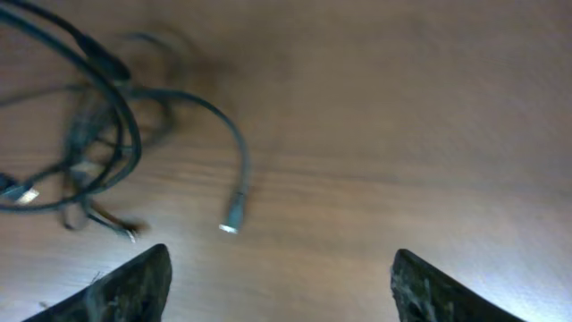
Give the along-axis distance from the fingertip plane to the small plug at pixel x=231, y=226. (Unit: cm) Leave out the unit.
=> 18.0
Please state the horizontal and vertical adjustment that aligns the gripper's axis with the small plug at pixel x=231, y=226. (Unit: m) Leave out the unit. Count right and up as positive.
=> [-0.057, -0.122]
